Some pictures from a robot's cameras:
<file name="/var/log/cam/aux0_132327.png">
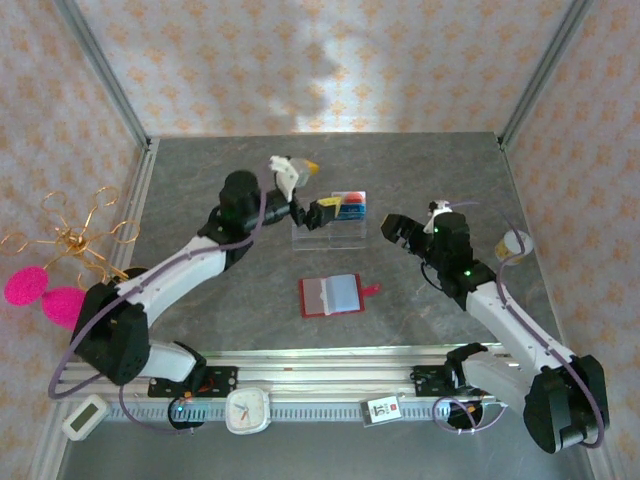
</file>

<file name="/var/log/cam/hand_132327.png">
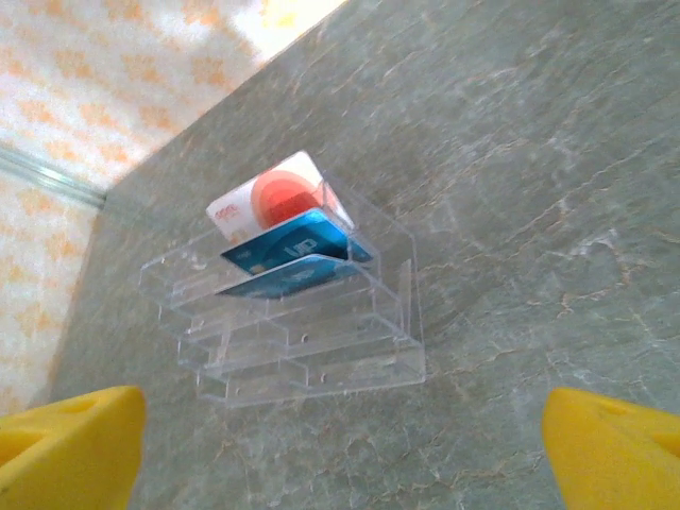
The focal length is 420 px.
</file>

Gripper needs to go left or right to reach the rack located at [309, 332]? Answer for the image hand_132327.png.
For alignment with the rack located at [309, 332], the direction of travel is left.
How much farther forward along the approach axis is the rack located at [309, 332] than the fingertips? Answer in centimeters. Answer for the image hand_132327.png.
The remaining forward travel before the fingers are even with the rack located at [309, 332] is 18.8cm.
